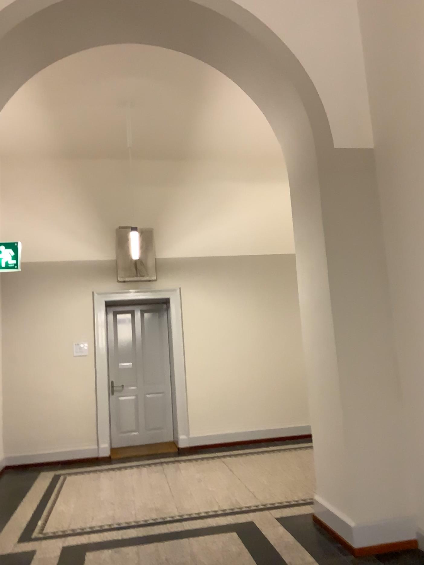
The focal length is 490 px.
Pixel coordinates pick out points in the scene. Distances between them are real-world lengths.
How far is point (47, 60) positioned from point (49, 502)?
13.6 ft

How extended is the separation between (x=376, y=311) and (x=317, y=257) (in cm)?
61

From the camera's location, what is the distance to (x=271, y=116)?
4.35 m

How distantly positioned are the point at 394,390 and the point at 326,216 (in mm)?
1431

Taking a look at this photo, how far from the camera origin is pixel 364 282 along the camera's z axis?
3728 millimetres

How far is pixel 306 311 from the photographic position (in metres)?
3.97

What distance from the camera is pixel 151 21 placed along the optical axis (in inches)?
161

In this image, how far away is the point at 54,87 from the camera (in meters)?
4.86

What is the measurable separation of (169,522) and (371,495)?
1.84 metres

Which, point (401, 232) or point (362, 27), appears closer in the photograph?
point (401, 232)

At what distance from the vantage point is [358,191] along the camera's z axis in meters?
3.84

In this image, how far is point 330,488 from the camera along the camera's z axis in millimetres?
3859

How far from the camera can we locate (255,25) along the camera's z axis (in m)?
3.86

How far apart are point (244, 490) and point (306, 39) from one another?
14.0 ft

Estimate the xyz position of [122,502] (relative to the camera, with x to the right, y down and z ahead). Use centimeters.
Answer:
(-90, 221, 489)

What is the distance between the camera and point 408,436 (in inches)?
142

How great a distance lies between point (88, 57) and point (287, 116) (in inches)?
83.1

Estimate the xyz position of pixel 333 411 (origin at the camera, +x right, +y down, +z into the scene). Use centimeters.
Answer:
(96, 102, 383)

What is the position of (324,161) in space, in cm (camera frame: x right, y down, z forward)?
(88, -95, 381)
